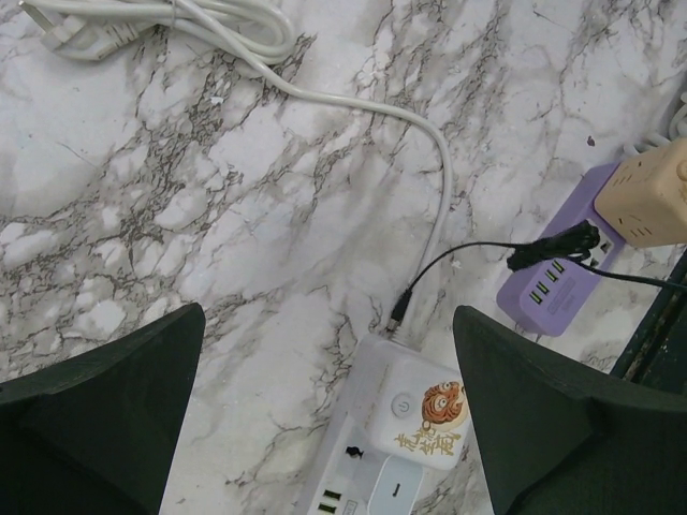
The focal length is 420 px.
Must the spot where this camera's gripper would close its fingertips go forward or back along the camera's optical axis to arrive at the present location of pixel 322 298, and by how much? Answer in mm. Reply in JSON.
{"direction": "forward", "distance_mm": 170}

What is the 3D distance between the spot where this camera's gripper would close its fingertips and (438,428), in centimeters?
13.1

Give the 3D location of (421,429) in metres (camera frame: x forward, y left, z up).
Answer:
(0.236, -0.042, -0.094)

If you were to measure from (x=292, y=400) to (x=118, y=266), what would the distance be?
156 millimetres

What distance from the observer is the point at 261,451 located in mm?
307

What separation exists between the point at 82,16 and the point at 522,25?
338mm

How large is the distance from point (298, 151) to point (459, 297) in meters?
0.172

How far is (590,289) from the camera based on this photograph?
1.093 feet

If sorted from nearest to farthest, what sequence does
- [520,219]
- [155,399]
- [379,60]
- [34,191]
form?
1. [155,399]
2. [34,191]
3. [379,60]
4. [520,219]

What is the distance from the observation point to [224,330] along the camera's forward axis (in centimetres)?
30.4

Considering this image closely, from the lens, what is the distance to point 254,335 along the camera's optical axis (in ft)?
1.011

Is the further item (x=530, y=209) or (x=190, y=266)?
(x=530, y=209)

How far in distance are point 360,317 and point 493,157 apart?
175 mm

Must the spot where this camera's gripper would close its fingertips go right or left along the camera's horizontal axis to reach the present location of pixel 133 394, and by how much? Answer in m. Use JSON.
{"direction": "left", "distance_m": 0.044}

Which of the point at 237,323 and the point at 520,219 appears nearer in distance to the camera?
the point at 237,323

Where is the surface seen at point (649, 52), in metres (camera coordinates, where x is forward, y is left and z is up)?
(0.389, -0.283, 0.197)

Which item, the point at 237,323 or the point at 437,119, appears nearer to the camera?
the point at 237,323

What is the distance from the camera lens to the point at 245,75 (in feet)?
1.022

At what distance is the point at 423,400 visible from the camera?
0.781 ft

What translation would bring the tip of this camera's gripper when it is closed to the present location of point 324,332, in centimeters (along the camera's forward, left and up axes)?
(17.0, 1.0, -3.4)

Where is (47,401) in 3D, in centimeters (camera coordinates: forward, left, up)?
(7.1, 5.1, -2.4)

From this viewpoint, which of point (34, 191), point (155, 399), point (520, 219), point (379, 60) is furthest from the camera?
point (520, 219)

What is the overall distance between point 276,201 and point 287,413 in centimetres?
15.8

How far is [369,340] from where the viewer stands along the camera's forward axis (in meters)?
0.305

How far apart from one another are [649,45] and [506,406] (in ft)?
1.463

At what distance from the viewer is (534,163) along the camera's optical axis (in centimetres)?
36.0

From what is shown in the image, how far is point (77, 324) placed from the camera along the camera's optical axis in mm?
284
